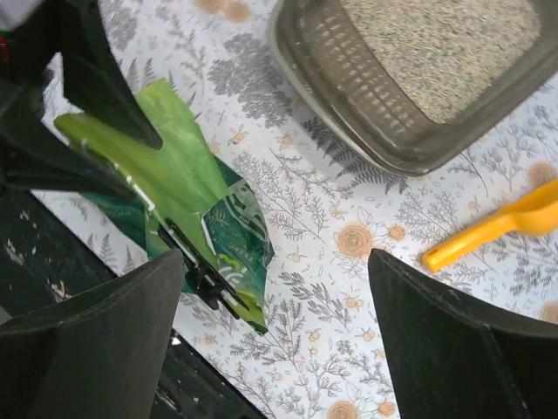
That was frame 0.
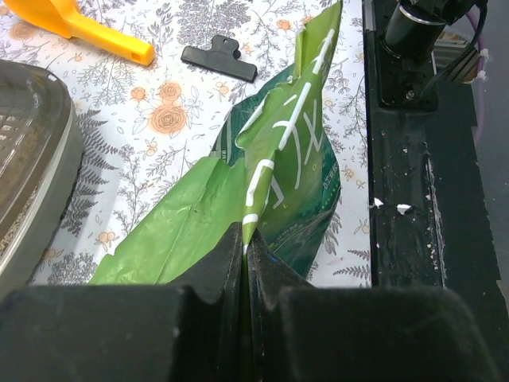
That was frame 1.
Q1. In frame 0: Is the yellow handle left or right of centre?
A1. right

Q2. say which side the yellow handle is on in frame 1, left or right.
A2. left

